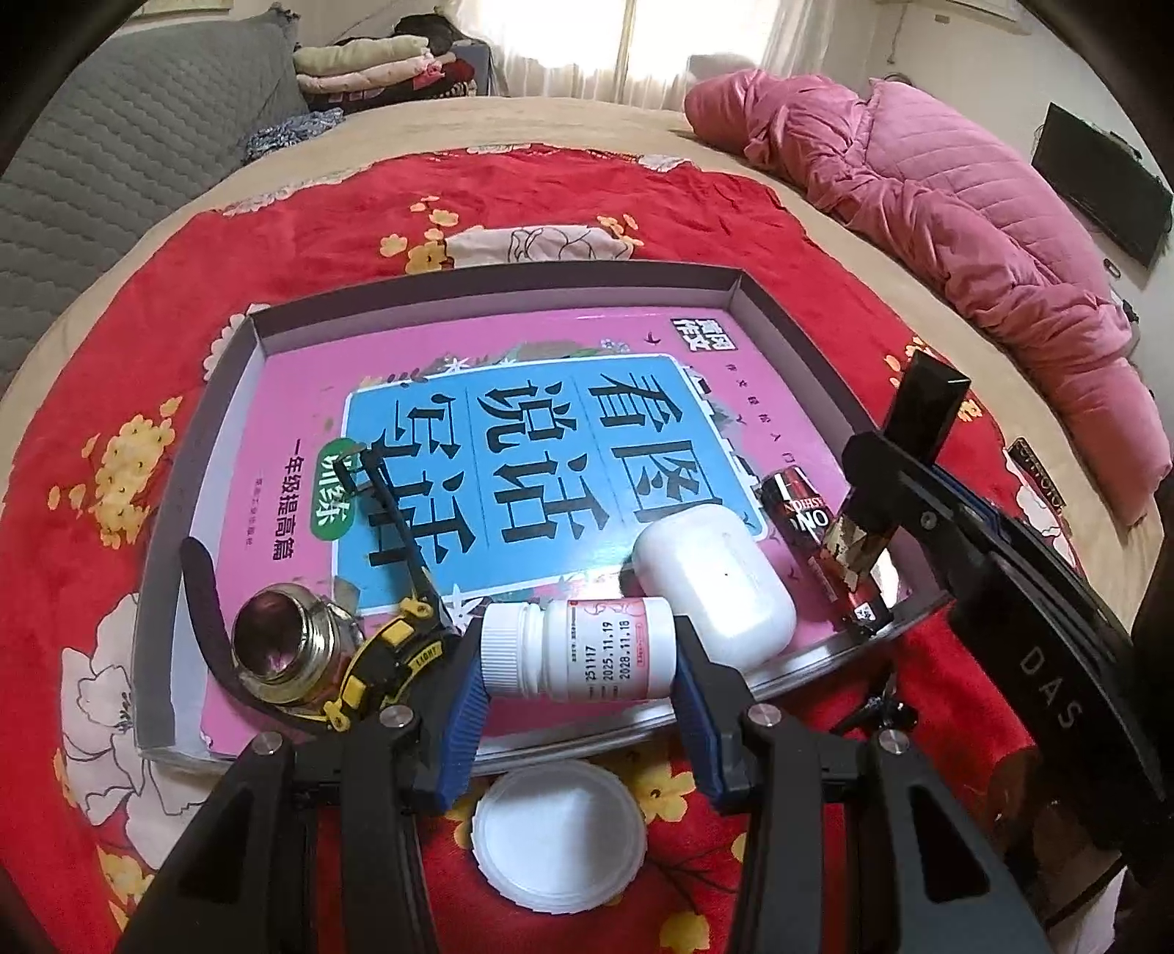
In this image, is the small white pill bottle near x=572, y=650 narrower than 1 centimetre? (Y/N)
N
